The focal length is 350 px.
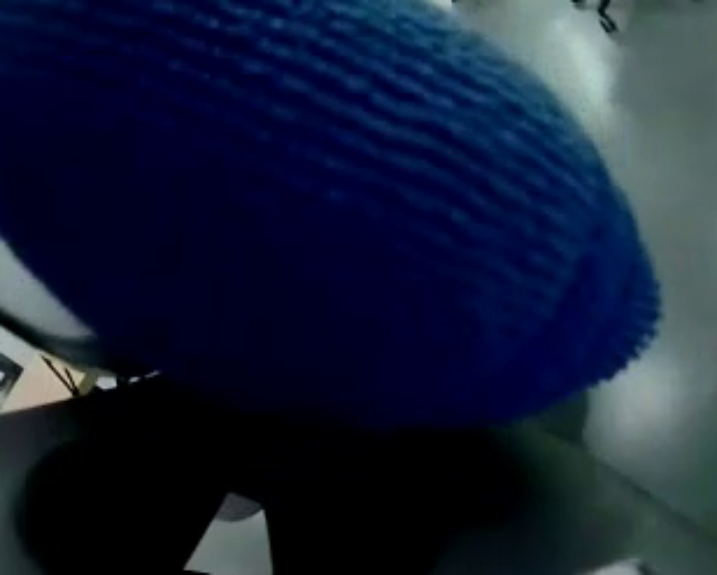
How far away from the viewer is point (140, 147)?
0.05 m

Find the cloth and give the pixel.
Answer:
[268, 168]

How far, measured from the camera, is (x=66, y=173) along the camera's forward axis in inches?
1.80

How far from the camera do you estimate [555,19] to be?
1366mm

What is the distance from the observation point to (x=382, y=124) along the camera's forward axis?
0.06m

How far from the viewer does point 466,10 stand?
6.665 ft
